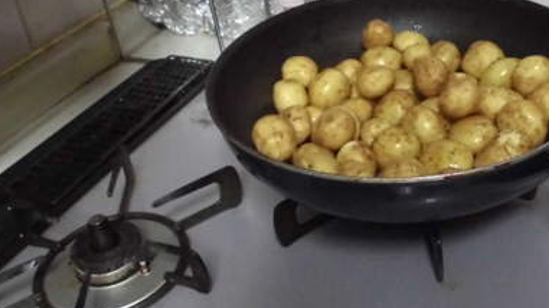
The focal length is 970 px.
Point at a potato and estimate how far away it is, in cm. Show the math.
Location: (523, 120)
Opposite edges: (500, 110), (546, 131)
Apparent span = sqrt((546 - 500)^2 + (131 - 110)^2) = 51 px
Actual span: about 3.5 cm
Depth = focal length * actual span / apparent span = 970 * 3.5 / 51 = 66.6 cm
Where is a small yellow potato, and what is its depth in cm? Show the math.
Location: (503, 148)
Opposite edges: (474, 163), (528, 137)
Apparent span = sqrt((528 - 474)^2 + (163 - 137)^2) = 60 px
Actual span: about 3.9 cm
Depth = focal length * actual span / apparent span = 970 * 3.9 / 60 = 63.0 cm
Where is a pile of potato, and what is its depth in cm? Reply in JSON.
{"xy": [411, 107], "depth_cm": 70.7}
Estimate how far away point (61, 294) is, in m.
0.636
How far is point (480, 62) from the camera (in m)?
0.737
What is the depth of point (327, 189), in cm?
57.8
